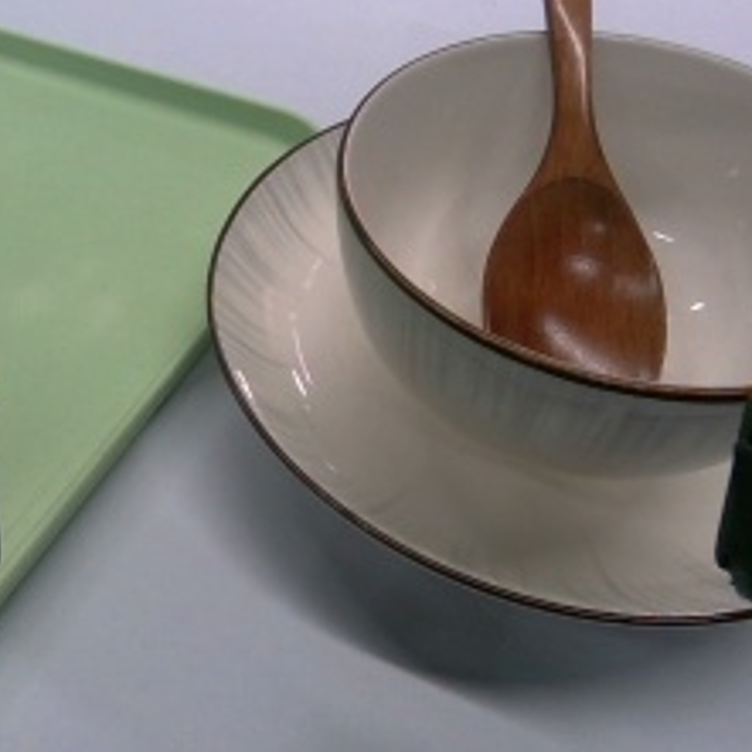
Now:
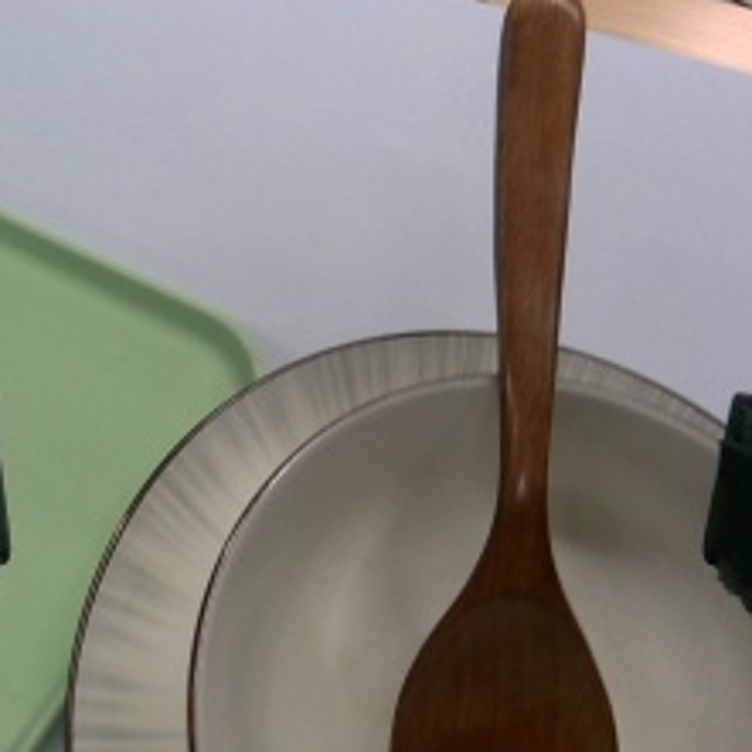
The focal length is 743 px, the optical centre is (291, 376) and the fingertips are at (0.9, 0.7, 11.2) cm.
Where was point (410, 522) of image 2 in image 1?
[474, 192]
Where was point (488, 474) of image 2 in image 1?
[544, 105]
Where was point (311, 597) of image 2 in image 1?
[400, 239]
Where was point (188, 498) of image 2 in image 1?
[283, 207]
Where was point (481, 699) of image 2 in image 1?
[550, 260]
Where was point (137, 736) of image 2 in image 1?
[263, 355]
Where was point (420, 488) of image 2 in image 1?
[483, 155]
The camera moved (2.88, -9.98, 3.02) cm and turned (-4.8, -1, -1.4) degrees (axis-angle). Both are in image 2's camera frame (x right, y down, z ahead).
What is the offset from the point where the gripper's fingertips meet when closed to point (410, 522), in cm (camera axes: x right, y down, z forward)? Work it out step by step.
Match in image 1: (474, 192)
Lens distortion: small
Without the rotation = (474, 192) rotated by (4.8, 1, 1.4) degrees = (498, 128)
Disparity in y = 128 - 522 = -394 px
Pixels from centre = 128 - 376 = -248 px
Depth = (focal length × move down - pixels from centre × move ahead) / disparity = (743 × (-9.98) - (-248) × 3.02) / (-394) = (-7415.14 - (-748.96)) / (-394) = -6666.18 / (-394) = 16.9 cm
Right of the camera = (x - centre x) × depth / focal length = (410 - 291) × 16.9 / 743 = 2.7 cm
Down from the camera = (y - centre y) × depth / focal length = (522 - 376) × 16.9 / 743 = 3.3 cm
Offset = (right, down, depth) - fingertips = (2.7, 3.3, 16.9) - (0.9, 0.7, 11.2) = (1.8, 2.6, 5.7) cm
Is that point where the fingertips would close? no
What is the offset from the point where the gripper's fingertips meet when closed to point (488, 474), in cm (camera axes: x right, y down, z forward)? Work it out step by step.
Match in image 1: (544, 105)
Lens distortion: small
Without the rotation = (544, 105) rotated by (4.8, 1, 1.4) degrees = (575, 37)
Disparity in y = 37 - 474 = -437 px
Pixels from centre = 37 - 376 = -339 px
Depth = (focal length × move down - pixels from centre × move ahead) / disparity = (743 × (-9.98) - (-339) × 3.02) / (-437) = (-7415.14 - (-1023.78)) / (-437) = -6391.36 / (-437) = 14.6 cm
Right of the camera = (x - centre x) × depth / focal length = (488 - 291) × 14.6 / 743 = 3.9 cm
Down from the camera = (y - centre y) × depth / focal length = (474 - 376) × 14.6 / 743 = 1.9 cm
Offset = (right, down, depth) - fingertips = (3.9, 1.9, 14.6) - (0.9, 0.7, 11.2) = (3.0, 1.2, 3.4) cm
Is that point where the fingertips would close? no
